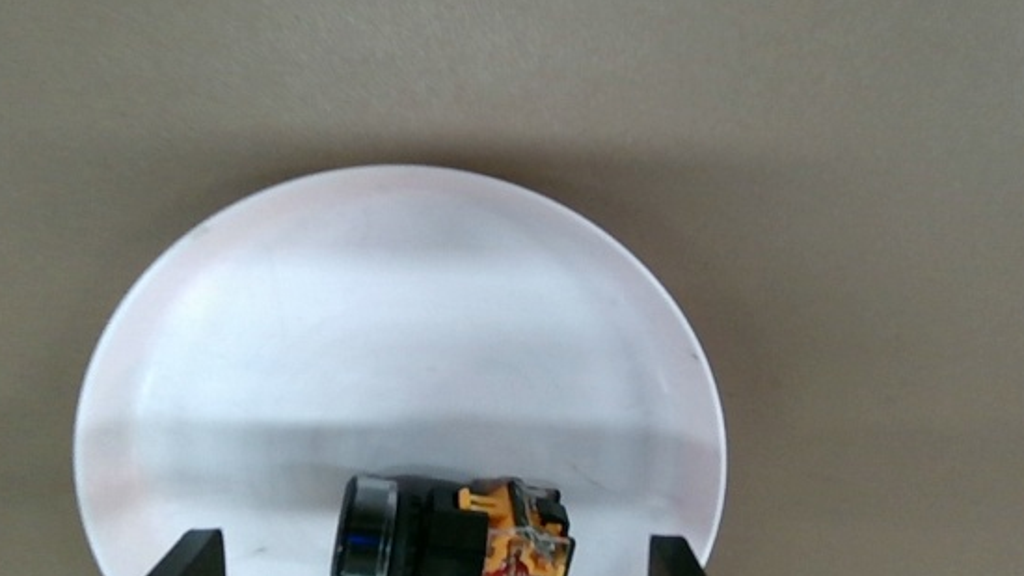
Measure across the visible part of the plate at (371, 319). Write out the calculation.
Physical span ≈ 18.3 cm
Edge pixels: (75, 450), (725, 450)
Apparent span = 725 − 75 = 650 px
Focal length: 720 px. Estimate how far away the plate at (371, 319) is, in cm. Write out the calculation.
Depth = focal length × physical span / apparent span = 720 × 18.3 / 650 = 20.3 cm
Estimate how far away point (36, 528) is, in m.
0.228
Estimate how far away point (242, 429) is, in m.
0.219
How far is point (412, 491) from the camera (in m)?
0.227
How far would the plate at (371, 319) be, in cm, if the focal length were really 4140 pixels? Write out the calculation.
Depth = focal length × physical span / apparent span = 4140 × 18.3 / 650 = 116.6 cm
